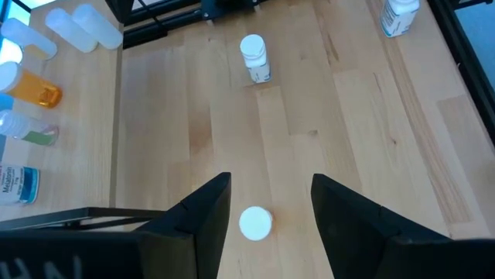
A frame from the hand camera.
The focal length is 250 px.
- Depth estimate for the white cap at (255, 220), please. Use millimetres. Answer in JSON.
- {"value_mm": 344}
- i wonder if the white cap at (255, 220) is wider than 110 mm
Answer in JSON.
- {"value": false}
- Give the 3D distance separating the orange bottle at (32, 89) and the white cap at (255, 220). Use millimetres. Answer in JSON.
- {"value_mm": 367}
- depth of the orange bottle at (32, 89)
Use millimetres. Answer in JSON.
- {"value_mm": 353}
